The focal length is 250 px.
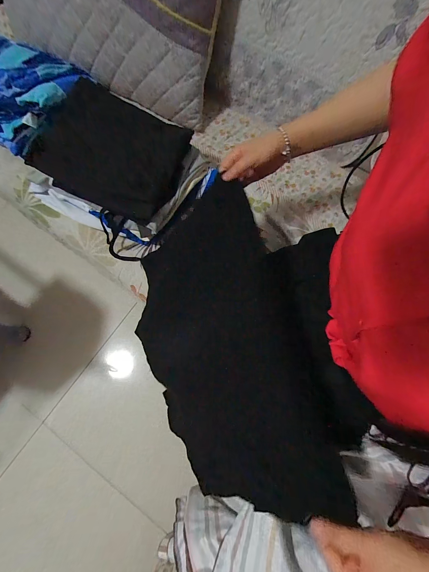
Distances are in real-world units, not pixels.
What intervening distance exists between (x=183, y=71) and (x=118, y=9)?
17.7 centimetres

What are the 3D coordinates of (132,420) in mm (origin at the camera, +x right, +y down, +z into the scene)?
(-330, 543, 1001)

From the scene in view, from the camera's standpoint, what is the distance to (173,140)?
58.2cm

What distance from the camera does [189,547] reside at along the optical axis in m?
0.464

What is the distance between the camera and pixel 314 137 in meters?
0.411

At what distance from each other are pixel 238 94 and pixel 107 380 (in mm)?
1101

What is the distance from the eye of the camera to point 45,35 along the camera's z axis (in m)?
0.703

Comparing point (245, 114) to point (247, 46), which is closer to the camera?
point (247, 46)

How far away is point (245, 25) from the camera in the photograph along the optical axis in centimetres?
58.8

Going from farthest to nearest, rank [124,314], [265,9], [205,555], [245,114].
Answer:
[124,314]
[245,114]
[265,9]
[205,555]

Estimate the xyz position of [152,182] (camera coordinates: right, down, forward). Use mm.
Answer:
(-140, -232, 555)

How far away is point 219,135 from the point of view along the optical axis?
0.712 m

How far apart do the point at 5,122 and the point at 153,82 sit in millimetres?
396

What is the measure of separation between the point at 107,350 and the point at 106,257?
54.2cm

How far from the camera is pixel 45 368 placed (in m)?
1.030

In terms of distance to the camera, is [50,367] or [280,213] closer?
[280,213]

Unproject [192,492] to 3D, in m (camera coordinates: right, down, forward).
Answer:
(-0.053, 0.483, 0.580)

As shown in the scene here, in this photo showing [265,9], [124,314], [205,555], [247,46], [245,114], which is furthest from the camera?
[124,314]

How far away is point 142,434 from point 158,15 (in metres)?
1.277

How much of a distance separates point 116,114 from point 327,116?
44.3cm

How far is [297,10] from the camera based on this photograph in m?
0.537

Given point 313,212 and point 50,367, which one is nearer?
point 313,212

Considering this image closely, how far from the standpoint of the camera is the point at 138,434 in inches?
38.69
